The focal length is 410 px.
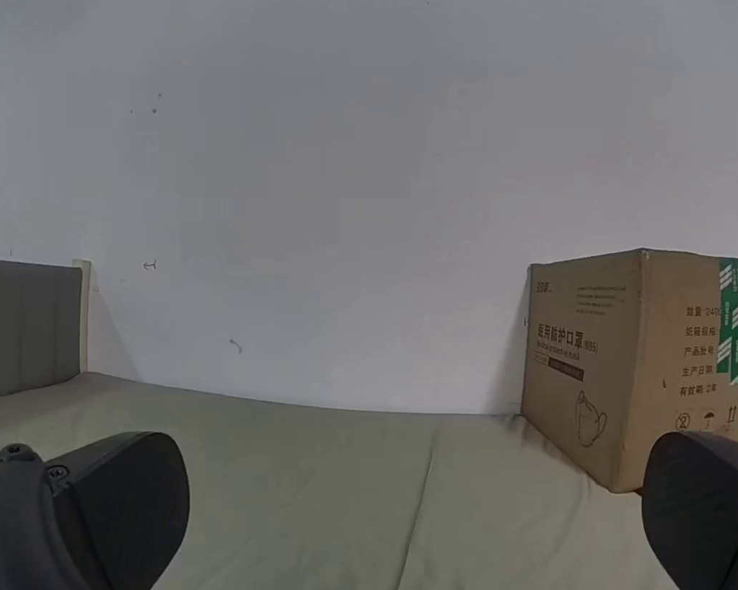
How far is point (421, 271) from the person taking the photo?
126.7 centimetres

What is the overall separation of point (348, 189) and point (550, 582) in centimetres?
114.4

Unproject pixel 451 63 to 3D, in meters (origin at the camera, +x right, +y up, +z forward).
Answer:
(0.278, 0.801, 1.247)

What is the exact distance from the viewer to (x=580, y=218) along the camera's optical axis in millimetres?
1254

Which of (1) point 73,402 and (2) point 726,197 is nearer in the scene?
(1) point 73,402

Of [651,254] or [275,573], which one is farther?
[651,254]

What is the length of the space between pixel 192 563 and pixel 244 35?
1.540 m

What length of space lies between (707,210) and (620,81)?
64.2 centimetres

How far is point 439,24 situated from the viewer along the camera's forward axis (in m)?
1.244

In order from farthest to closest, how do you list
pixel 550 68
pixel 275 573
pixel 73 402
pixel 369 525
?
pixel 550 68
pixel 73 402
pixel 369 525
pixel 275 573

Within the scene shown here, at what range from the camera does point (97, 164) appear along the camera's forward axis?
1265 millimetres

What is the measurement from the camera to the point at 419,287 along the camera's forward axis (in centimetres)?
126.9

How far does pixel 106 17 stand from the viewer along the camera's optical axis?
1.252 meters

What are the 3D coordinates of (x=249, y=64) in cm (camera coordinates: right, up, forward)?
(-44.4, 79.6, 125.8)

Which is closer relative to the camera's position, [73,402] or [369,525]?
[369,525]

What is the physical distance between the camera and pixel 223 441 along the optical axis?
89.5 cm

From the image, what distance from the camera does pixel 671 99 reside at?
4.039 ft

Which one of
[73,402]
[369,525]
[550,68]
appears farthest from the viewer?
[550,68]

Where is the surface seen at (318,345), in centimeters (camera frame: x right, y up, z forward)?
(-15.8, -15.8, 127.4)

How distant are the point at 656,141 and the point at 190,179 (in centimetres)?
173.4

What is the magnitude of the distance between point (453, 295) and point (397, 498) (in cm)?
71.5

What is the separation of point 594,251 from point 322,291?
929 mm

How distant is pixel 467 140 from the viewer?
1.254 meters
